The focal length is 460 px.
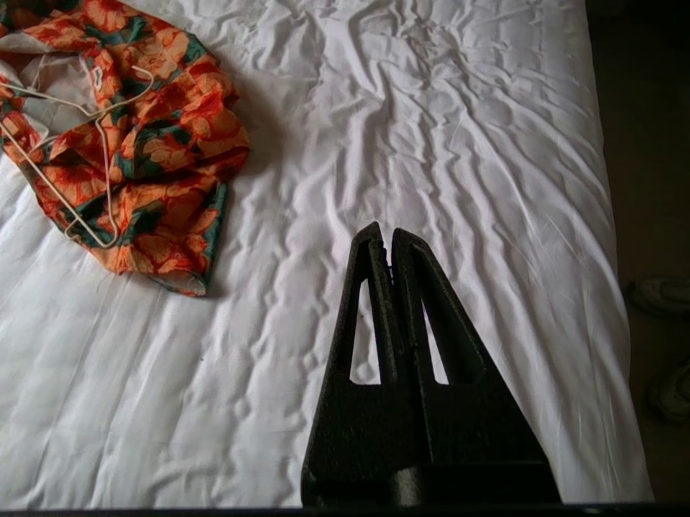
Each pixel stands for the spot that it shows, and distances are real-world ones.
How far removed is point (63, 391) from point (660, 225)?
1807mm

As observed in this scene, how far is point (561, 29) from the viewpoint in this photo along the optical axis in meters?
0.812

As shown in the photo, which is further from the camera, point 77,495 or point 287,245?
point 287,245

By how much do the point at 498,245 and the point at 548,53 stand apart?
40.8cm

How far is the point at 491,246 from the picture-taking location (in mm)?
594

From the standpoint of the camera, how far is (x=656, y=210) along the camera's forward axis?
161.8 cm

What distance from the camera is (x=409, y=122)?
0.700 metres

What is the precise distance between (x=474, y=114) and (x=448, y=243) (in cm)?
23.8

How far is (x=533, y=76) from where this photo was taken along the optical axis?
745mm

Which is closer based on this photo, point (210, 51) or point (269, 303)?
point (269, 303)

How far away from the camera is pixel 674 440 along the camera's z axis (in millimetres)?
1322

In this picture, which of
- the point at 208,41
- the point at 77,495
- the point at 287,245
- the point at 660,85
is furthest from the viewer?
the point at 660,85

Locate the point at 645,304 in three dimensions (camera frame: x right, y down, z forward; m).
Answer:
(0.972, 0.150, 1.459)

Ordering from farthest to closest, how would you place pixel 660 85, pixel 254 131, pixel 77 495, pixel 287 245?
pixel 660 85
pixel 254 131
pixel 287 245
pixel 77 495

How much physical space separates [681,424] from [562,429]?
3.952 feet

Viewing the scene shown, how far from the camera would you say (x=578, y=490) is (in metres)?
0.460

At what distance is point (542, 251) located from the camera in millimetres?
594

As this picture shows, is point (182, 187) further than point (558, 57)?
No

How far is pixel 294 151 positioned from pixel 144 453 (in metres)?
0.432

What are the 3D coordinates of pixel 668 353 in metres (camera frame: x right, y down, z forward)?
(1.043, 0.307, 1.446)

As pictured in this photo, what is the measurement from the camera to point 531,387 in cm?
51.1

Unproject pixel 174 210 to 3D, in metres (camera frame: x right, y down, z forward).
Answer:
(-0.223, -0.062, 0.602)

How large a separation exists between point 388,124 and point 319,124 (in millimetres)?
105
